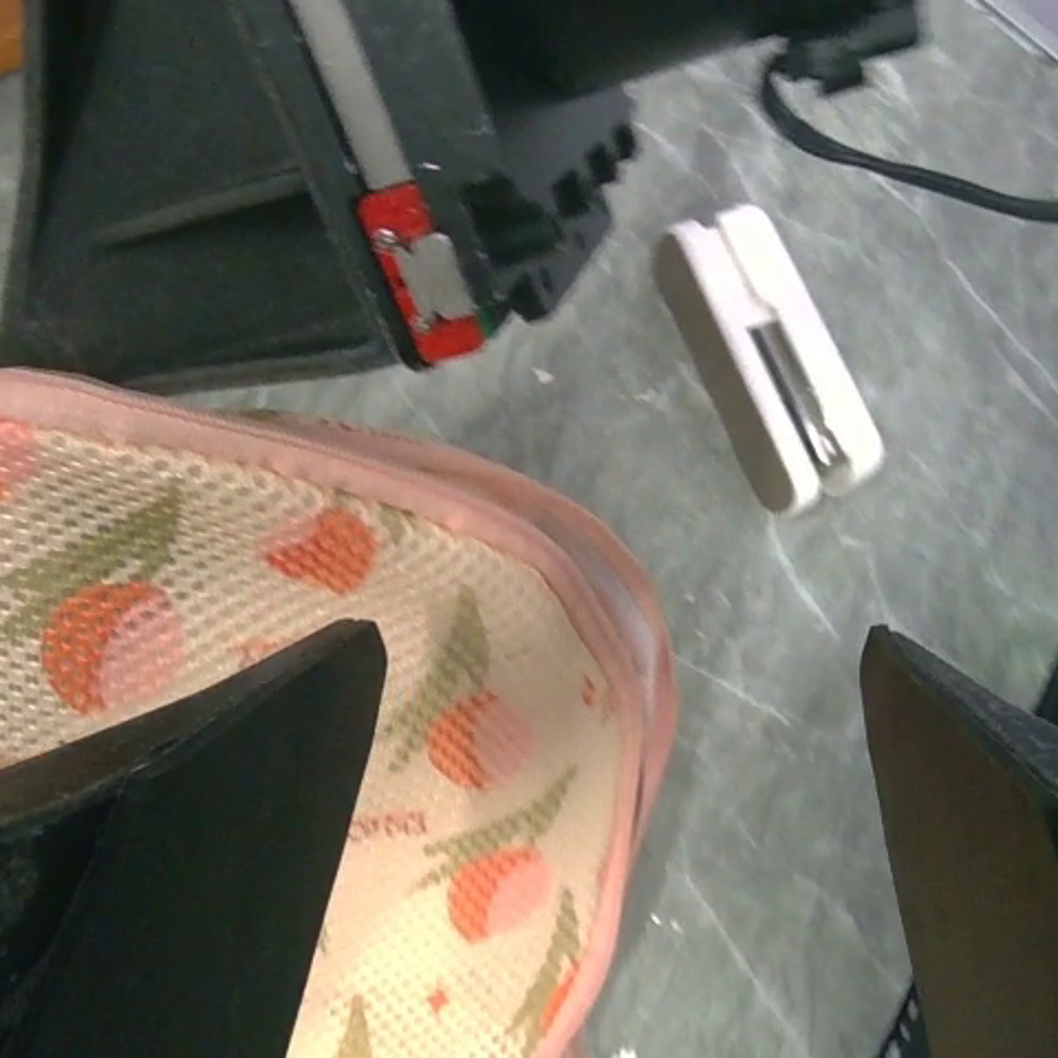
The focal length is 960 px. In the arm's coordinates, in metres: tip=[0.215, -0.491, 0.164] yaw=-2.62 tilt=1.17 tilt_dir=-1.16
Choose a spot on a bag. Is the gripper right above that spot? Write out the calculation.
Bag: at (93, 541)
Going straight down, the gripper lands at: (579, 671)
Error right in the picture ~ -0.081 m
Error up in the picture ~ 0.014 m
Picture right, in the arm's axes = (cos(yaw), sin(yaw)) = (cos(-2.62), sin(-2.62)) = (-0.867, -0.498)
Picture up, in the arm's axes = (-sin(yaw), cos(yaw)) = (0.498, -0.867)
Move = error right * picture right + error up * picture up = -0.081 * (-0.867, -0.498) + 0.014 * (0.498, -0.867) = (0.077, 0.028) m
Goal = tip + move = (0.215, -0.491) + (0.077, 0.028) = (0.292, -0.463) m
Distance to move = sqrt(0.077**2 + 0.028**2) = 0.082 m
Lined up (within 0.02 m)? 0.082 >= 0.02, so no
